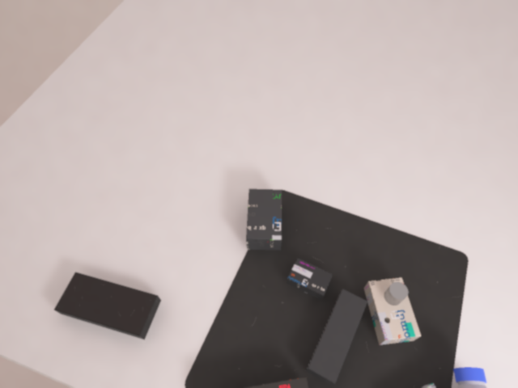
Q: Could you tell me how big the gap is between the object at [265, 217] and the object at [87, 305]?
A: 13.1 cm
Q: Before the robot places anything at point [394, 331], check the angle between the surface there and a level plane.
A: 0 degrees
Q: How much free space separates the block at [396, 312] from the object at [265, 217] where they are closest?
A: 12.1 cm
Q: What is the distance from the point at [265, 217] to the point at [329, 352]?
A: 18.5 cm
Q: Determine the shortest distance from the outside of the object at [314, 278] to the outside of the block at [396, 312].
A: 4.4 cm
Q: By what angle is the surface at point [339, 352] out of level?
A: 0 degrees
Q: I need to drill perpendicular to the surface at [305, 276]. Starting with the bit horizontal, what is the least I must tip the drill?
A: 90 degrees
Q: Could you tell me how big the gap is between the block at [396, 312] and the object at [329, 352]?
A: 0.7 cm
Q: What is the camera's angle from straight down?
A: 33 degrees
